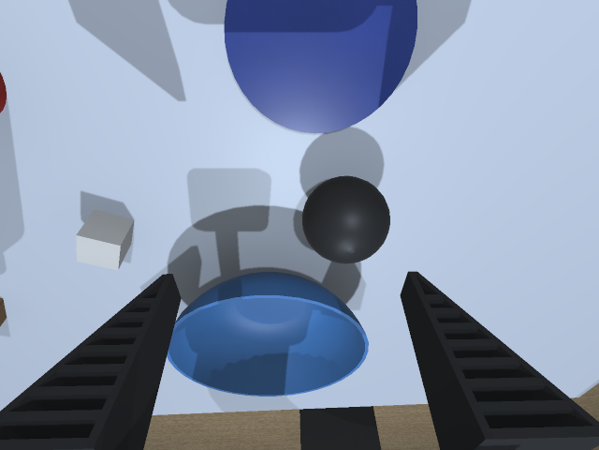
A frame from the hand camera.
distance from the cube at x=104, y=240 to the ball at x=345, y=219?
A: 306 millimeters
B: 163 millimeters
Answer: B
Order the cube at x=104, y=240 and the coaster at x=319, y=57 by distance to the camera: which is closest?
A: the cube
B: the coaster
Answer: B
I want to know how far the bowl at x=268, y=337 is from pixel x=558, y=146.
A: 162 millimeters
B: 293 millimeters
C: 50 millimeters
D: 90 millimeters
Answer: B
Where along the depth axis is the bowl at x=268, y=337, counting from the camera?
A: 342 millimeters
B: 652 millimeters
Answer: A
